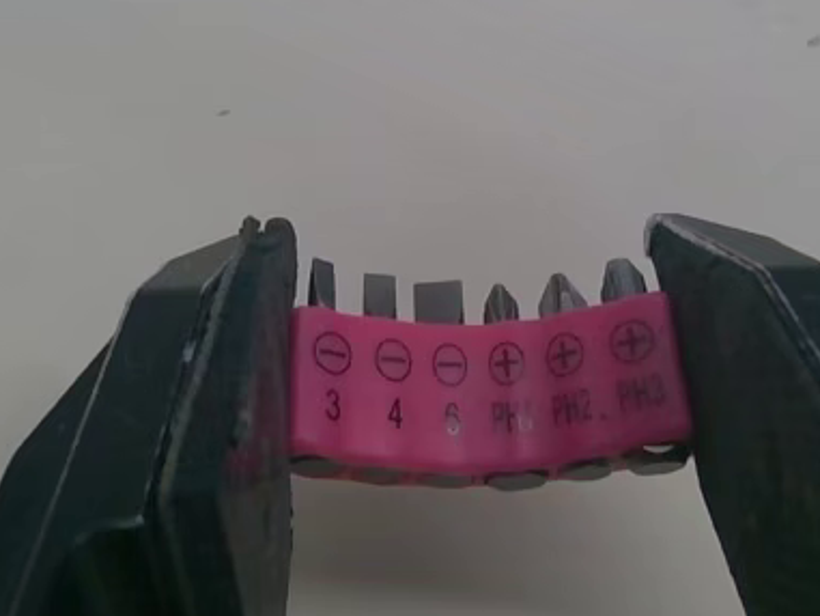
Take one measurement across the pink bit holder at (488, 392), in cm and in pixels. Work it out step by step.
Physical size: about 1.6 cm
Endpoints: (485, 325), (492, 476)
Apparent size = sqrt((492 - 485)^2 + (476 - 325)^2) = 151 px
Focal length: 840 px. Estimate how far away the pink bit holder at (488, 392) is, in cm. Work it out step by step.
Depth = focal length * physical size / apparent size = 840 * 1.6 / 151 = 8.9 cm
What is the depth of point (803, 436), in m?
0.063
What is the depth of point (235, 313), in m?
0.072
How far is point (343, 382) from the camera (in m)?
0.088
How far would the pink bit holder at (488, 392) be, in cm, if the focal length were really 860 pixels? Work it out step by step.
Depth = focal length * physical size / apparent size = 860 * 1.6 / 151 = 9.1 cm
